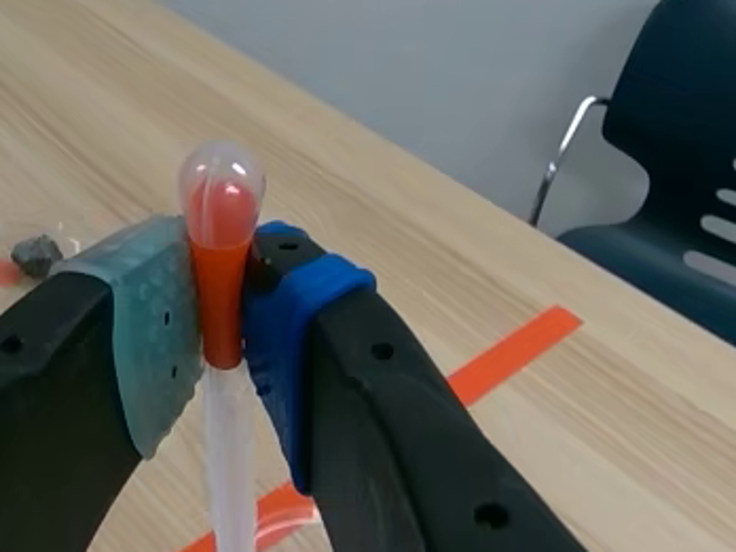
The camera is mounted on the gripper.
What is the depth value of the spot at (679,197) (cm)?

~111.3 cm.

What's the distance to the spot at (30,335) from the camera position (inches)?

~3.4 in.

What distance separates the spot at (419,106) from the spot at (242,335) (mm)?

~1149 mm.

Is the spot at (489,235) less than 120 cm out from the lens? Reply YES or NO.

YES.

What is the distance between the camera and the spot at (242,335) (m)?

~0.121 m.

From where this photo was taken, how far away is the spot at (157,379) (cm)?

~11.0 cm.

